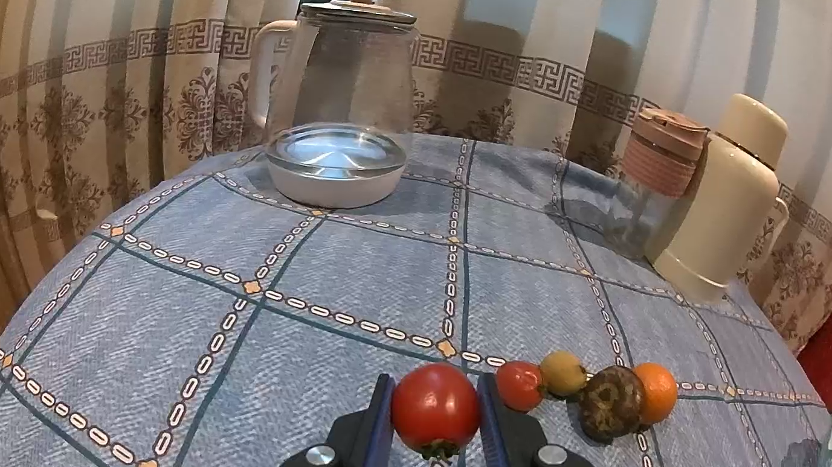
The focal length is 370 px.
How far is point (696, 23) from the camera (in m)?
0.344
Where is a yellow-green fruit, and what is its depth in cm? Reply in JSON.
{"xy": [562, 371], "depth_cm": 20.2}
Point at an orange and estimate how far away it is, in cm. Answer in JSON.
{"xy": [659, 385], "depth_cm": 18.6}
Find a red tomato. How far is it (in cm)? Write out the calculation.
Location: (434, 407)
Edge pixels: (403, 377), (467, 442)
Size in pixels = sqrt((467 - 403)**2 + (442 - 377)**2) = 91 px
True size ~ 2.8 cm
Depth = focal length * true size / size in pixels = 370 * 2.8 / 91 = 11.4 cm
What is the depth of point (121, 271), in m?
0.179
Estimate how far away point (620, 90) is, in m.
0.455
